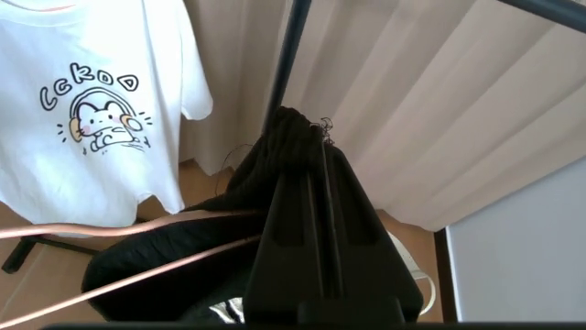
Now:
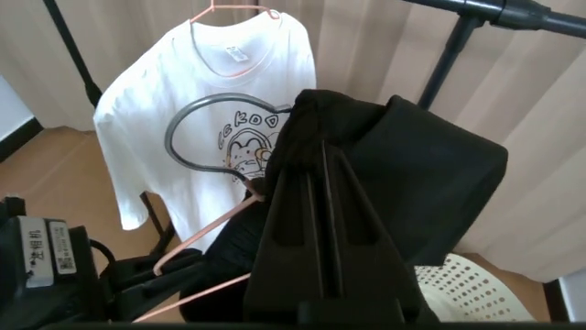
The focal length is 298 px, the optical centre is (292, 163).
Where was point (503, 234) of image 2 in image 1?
[403, 192]
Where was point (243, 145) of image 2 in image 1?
[99, 108]
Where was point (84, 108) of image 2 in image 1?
out of view
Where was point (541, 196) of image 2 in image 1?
[434, 157]
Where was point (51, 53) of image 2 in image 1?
out of view
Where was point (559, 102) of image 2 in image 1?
[448, 65]
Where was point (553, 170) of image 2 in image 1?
[443, 133]
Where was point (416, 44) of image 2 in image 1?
out of view
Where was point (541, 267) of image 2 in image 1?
[435, 217]
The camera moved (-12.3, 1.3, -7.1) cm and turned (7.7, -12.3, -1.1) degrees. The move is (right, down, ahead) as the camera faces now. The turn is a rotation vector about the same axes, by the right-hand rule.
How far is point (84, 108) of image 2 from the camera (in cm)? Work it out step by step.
Match in image 1: out of view, so can't triangulate
Estimated depth ≈ 146.9 cm
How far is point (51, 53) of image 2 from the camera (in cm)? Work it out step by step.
Match in image 1: out of view, so can't triangulate
Estimated depth ≈ 122.2 cm
